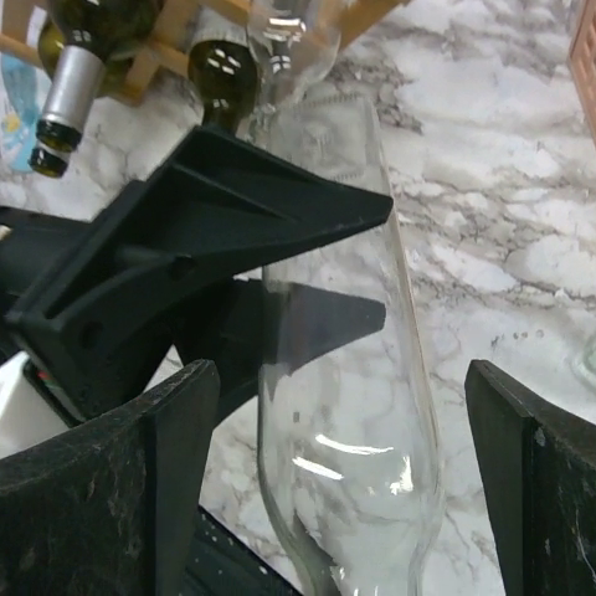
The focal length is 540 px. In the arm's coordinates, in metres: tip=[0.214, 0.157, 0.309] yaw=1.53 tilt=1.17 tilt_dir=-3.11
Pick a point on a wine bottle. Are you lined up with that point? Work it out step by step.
Wine bottle: pixel (106, 25)
Where the gripper would land if lowered vertically: (422, 429)
Offset right in the picture ≈ -0.202 m
Offset up in the picture ≈ 0.276 m
Picture right, in the arm's axes = (cos(yaw), sin(yaw)) = (cos(1.53), sin(1.53)) = (0.041, 0.999)
Picture up, in the arm's axes = (-sin(yaw), cos(yaw)) = (-0.999, 0.041)
Move = offset right * picture right + offset up * picture up = -0.202 * (0.041, 0.999) + 0.276 * (-0.999, 0.041) = (-0.284, -0.190) m
New position = tip + move = (0.214, 0.157) + (-0.284, -0.190) = (-0.070, -0.033) m
Length of the move = sqrt((-0.284)^2 + (-0.190)^2) = 0.342 m
Lined up (within 0.02 m)? 0.342 >= 0.02, so no
